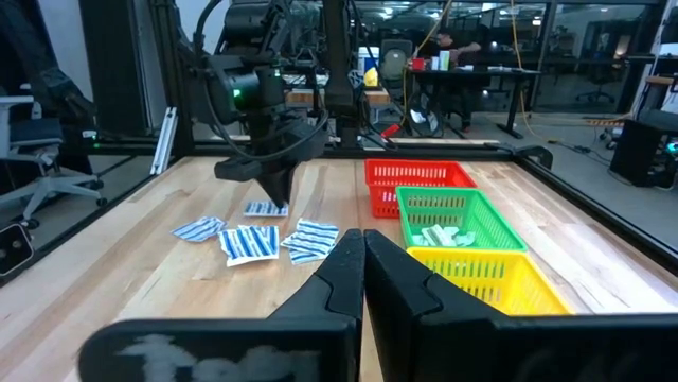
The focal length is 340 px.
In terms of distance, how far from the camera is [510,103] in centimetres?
437.1

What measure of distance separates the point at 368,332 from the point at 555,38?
5040 mm

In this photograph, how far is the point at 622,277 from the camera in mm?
378

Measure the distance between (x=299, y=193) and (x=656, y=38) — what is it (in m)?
4.721

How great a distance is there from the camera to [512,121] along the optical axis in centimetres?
424.8

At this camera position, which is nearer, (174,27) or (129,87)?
(174,27)

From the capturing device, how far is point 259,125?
446mm

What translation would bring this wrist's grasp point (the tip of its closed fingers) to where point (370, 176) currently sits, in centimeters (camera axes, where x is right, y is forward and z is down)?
(4.3, 45.7, -3.8)

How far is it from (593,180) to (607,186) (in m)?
0.131

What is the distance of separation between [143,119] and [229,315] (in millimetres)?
3941

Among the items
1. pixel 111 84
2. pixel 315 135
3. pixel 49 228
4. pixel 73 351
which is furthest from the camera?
pixel 111 84

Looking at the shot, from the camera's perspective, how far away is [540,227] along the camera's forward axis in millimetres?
485

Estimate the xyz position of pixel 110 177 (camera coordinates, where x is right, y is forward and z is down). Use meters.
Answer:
(-1.808, 2.737, -0.086)

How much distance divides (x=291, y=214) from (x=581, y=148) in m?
3.991

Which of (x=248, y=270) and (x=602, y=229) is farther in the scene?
(x=602, y=229)

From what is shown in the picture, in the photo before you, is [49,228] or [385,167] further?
[49,228]

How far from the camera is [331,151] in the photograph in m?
0.756

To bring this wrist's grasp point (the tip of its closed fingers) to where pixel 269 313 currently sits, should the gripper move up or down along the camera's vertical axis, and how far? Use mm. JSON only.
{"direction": "down", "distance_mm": 98}

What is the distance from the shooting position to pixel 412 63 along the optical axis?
385.7 cm

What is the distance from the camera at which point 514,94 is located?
13.871ft

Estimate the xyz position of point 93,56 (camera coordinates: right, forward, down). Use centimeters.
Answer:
(-244.6, 343.6, -132.2)

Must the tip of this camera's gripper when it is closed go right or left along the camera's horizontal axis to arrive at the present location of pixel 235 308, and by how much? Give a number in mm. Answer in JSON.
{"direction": "left", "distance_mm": 107}

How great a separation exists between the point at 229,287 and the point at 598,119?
5.213 metres

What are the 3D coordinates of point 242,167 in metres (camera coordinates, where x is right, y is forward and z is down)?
(-0.118, 0.430, -0.027)

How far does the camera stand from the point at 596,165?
10.644ft

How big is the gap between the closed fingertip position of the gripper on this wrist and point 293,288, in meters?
0.269

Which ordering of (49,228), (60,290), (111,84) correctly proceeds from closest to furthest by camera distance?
(60,290) < (49,228) < (111,84)
